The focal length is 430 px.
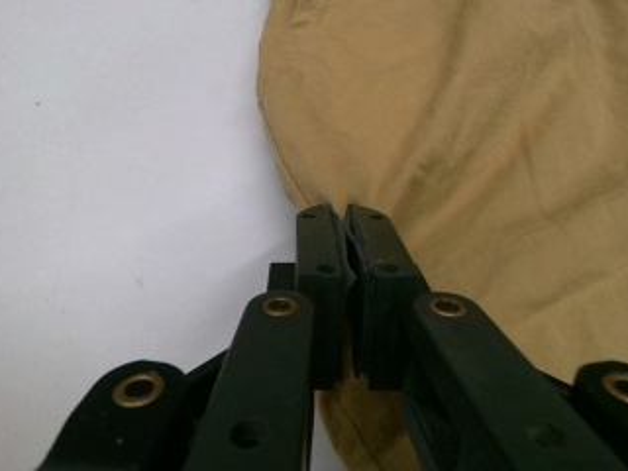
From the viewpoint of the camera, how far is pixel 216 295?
4.88 inches

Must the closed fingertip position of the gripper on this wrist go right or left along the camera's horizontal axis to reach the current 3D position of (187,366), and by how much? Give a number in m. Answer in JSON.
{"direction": "left", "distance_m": 0.042}

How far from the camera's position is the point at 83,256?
134 millimetres

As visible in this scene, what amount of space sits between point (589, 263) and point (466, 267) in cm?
2.9

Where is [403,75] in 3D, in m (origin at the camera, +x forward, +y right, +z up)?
(0.160, 0.033, 0.060)

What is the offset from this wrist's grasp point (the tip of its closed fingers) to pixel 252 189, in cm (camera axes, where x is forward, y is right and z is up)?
(2.7, -2.9, 2.3)

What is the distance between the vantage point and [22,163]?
15.5 cm

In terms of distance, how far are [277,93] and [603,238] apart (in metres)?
0.11

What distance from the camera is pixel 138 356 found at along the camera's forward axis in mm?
117

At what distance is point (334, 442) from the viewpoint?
0.09 m

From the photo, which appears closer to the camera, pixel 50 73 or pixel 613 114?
pixel 613 114

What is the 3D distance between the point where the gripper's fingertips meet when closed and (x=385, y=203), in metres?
0.02

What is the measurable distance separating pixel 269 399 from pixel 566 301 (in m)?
0.08

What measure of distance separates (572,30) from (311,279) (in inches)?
6.18

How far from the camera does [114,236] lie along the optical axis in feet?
0.45

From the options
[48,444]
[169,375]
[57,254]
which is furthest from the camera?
[57,254]

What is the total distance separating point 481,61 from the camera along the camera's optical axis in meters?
0.16

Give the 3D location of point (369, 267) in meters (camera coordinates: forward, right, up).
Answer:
(0.081, 0.011, -0.006)

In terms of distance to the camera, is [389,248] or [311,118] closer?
[389,248]

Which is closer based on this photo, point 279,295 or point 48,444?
point 279,295

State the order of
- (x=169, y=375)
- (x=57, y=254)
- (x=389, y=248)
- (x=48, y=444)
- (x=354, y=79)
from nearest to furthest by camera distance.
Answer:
(x=169, y=375), (x=389, y=248), (x=48, y=444), (x=57, y=254), (x=354, y=79)

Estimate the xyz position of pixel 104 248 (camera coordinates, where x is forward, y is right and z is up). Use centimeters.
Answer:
(13.5, -6.7, -0.4)

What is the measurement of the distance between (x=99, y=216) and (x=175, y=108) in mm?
51

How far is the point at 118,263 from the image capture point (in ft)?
0.43

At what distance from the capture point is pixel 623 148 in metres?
0.13

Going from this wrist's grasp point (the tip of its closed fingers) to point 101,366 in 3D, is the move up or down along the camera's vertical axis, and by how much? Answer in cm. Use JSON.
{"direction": "down", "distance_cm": 2.9}

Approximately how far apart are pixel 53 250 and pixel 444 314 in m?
0.12
